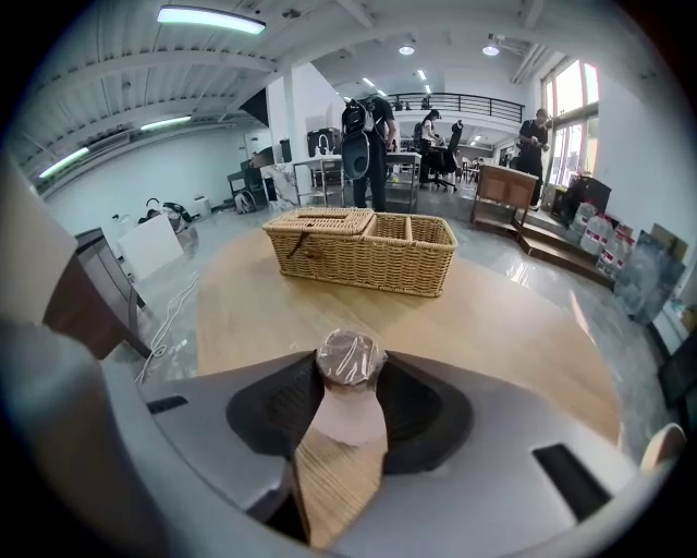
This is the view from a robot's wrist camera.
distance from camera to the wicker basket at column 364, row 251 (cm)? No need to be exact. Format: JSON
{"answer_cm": 24}

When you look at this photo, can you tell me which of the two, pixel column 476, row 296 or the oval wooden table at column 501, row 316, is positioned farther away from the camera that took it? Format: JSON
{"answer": "pixel column 476, row 296"}

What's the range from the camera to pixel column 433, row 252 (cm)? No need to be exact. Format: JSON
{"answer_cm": 21}

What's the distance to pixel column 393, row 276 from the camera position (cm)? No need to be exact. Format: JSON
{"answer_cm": 25}

